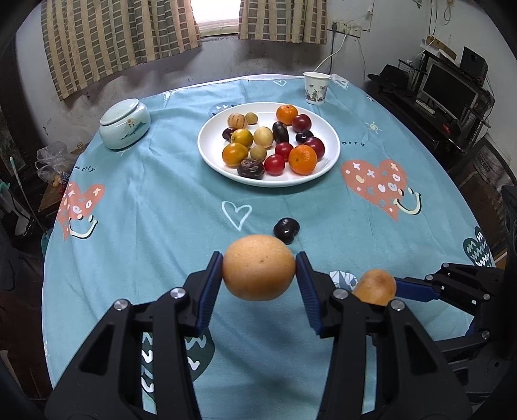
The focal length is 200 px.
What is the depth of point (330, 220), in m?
0.27
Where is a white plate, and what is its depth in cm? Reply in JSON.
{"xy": [210, 142], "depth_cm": 34.6}
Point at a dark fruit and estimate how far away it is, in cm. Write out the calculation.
Position in the image: (286, 229)
Edge pixels: (277, 222), (295, 235)
Size in pixels = sqrt((295 - 277)**2 + (235 - 222)**2) = 22 px
Real size ~ 2.8 cm
Depth = focal length * real size / size in pixels = 200 * 2.8 / 22 = 25.5 cm
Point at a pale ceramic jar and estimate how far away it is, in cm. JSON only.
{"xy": [126, 121], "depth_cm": 33.3}
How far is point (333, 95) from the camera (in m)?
0.51
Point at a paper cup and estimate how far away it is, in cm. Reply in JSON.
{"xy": [316, 82], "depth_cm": 41.7}
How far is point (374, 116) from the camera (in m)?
0.43
